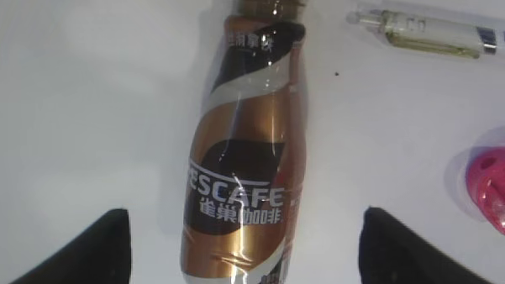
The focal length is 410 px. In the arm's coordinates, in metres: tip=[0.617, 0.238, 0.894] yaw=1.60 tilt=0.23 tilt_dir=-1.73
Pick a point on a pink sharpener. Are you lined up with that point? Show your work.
Pink sharpener: at (485, 174)
Spot straight below the gripper: (277, 153)
Offset right in the picture ≈ 0.097 m
Offset up in the picture ≈ -0.017 m
Picture right, in the arm's axes = (cos(yaw), sin(yaw)) = (cos(1.60), sin(1.60)) = (-0.029, 1.000)
Picture up, in the arm's axes = (-sin(yaw), cos(yaw)) = (-1.000, -0.029)
Move = offset right · picture right + offset up · picture up = 0.097 · (-0.029, 1.000) + (-0.017) · (-1.000, -0.029) = (0.014, 0.097) m
New position = tip + move = (0.617, 0.238) + (0.014, 0.097) = (0.631, 0.335) m
Length of the move = √(0.014² + 0.097²) = 0.098 m
Lined up (within 0.02 m)? 0.098 ≥ 0.02, so no
